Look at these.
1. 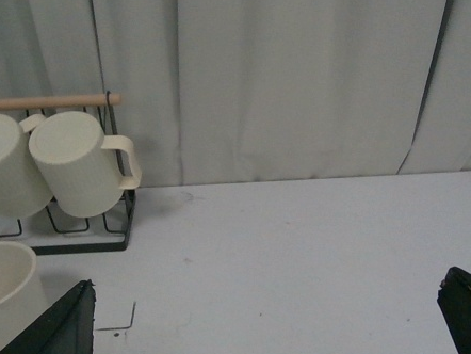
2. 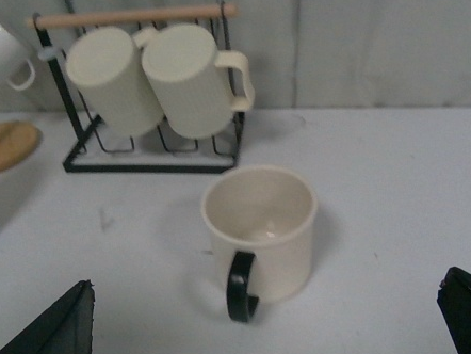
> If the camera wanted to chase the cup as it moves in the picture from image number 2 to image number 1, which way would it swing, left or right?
Left.
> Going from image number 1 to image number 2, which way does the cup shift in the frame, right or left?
Right.
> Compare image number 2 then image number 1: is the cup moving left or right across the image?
Left.
